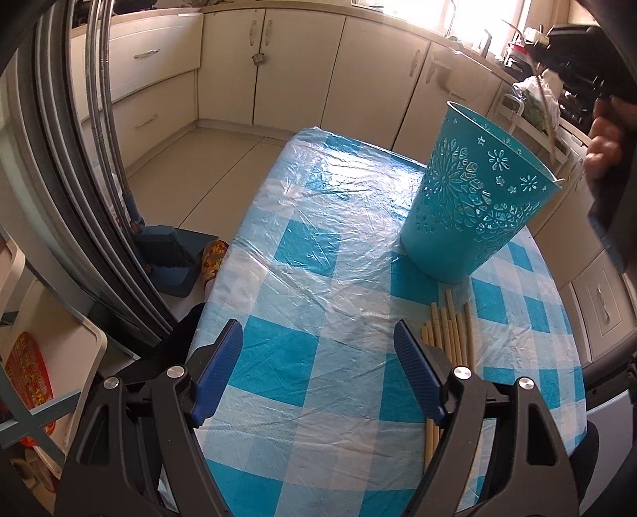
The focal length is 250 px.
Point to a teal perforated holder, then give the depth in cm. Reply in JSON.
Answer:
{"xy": [473, 198], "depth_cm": 16.0}

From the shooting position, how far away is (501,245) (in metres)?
0.185

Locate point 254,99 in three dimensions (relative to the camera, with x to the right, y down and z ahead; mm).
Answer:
(-318, -816, 1034)

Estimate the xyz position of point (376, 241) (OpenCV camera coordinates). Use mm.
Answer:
(65, -18, 257)

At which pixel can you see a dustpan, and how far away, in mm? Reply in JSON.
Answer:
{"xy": [178, 281], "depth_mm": 563}

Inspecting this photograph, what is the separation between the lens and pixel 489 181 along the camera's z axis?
0.463 feet

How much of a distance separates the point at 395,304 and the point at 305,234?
11.1 cm

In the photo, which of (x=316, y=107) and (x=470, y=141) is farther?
(x=316, y=107)

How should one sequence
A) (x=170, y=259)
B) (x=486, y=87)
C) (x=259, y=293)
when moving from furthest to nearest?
(x=486, y=87) → (x=170, y=259) → (x=259, y=293)

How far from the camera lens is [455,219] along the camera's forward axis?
184mm

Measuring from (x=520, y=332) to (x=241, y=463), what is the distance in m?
0.317

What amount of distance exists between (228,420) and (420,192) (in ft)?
0.830

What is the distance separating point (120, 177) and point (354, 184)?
0.432 m

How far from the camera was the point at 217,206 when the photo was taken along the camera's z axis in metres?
0.852

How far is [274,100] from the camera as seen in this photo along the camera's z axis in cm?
102.6

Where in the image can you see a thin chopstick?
(549, 131)

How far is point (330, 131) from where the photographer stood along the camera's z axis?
3.627ft

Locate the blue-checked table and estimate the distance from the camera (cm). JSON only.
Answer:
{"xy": [318, 278], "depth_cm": 21.4}

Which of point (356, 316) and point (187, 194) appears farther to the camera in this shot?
point (187, 194)

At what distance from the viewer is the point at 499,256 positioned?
29.2cm

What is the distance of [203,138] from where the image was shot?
115.0cm
